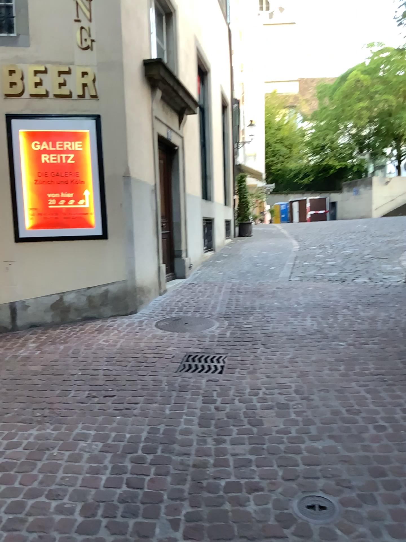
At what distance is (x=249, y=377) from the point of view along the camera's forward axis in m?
3.52

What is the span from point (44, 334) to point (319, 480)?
366 centimetres

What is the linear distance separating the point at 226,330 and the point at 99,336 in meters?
1.35

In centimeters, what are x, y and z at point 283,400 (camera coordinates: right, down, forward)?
(55, 91, 305)

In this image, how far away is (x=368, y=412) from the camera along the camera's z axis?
278cm

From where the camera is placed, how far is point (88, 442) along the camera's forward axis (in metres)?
2.54

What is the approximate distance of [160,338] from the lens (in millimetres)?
4680

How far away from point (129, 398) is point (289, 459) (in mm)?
1276

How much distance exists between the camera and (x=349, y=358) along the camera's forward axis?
12.3 ft

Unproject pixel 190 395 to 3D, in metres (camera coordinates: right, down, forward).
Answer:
(-0.08, 0.92, 3.19)

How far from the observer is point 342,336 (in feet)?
14.1

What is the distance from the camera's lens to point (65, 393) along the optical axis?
3240 millimetres

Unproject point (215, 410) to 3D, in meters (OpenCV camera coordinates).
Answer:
(0.09, 0.95, 2.94)

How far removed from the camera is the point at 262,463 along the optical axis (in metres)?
2.31

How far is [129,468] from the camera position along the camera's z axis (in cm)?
229

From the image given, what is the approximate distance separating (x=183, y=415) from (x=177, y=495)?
815 mm

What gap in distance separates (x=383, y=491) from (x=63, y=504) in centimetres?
144
